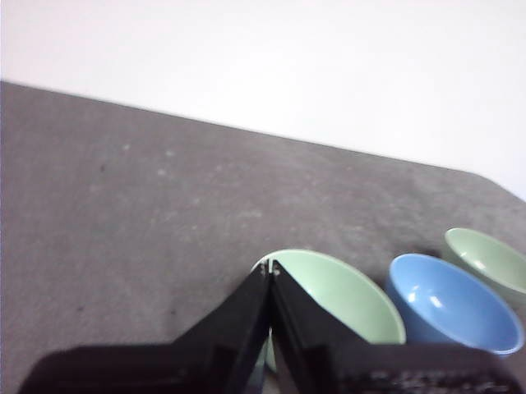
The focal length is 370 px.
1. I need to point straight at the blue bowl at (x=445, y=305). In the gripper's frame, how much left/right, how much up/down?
8.2 inches right, 8.1 inches down
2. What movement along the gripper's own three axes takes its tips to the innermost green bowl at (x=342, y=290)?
2.9 inches right, 5.9 inches down, 8.4 inches forward
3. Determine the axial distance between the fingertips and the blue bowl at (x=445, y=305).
~10.5 inches
